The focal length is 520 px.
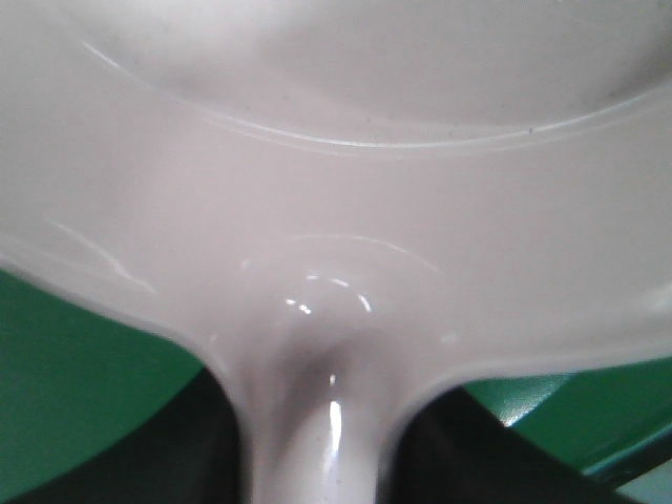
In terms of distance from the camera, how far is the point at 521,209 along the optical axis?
10.8 centimetres

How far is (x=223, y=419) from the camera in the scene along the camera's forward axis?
78 millimetres

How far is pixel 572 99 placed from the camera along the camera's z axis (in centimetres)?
11.0

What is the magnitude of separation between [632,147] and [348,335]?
6.9cm

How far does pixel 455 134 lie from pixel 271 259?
49 millimetres

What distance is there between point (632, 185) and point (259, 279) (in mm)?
78

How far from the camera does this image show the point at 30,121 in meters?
0.106

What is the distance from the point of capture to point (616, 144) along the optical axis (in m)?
0.108

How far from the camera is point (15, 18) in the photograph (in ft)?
0.361

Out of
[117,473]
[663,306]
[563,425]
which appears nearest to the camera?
[117,473]

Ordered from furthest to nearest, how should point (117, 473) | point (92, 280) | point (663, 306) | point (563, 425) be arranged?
point (563, 425), point (92, 280), point (663, 306), point (117, 473)

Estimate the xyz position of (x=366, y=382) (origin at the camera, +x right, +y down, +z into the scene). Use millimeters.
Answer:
(9, 29, 96)

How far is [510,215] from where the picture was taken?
0.108m

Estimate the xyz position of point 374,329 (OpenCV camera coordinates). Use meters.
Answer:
(0.010, 0.020, 0.101)

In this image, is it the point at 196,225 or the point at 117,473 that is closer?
the point at 117,473

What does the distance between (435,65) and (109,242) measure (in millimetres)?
77

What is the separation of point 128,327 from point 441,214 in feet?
0.467

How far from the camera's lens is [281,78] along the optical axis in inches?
4.48

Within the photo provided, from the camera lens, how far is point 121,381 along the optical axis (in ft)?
0.748

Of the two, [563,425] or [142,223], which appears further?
[563,425]

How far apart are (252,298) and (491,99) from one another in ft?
0.216

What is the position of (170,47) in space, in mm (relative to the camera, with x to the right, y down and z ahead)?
(-32, -39, 113)

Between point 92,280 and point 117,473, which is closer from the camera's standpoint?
point 117,473
